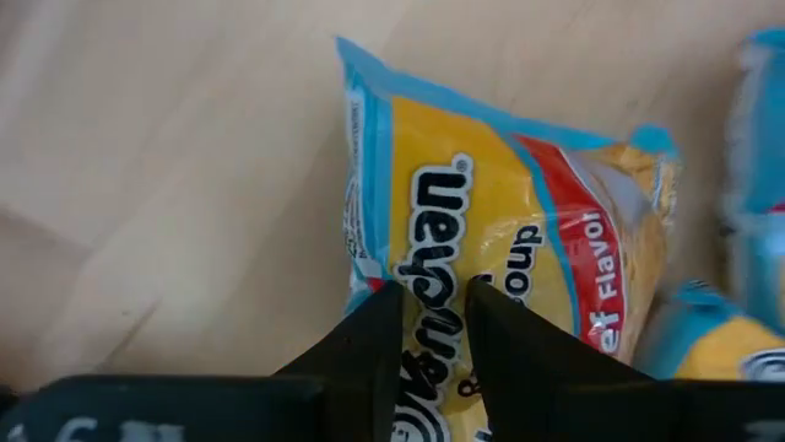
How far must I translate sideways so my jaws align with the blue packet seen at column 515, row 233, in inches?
right: 0.8

